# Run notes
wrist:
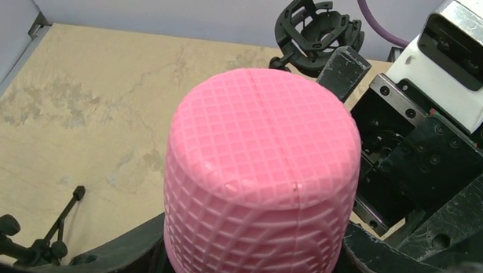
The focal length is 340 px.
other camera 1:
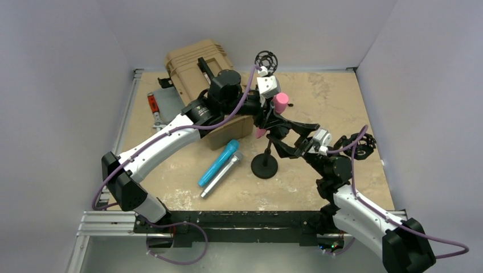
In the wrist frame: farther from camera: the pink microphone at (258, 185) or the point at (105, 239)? The point at (105, 239)
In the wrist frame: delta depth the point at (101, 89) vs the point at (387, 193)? About 42.9 cm
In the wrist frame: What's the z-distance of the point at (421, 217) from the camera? About 17.5 cm
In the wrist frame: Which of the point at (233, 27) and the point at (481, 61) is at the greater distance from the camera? The point at (233, 27)
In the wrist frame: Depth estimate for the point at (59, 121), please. About 60.4 cm
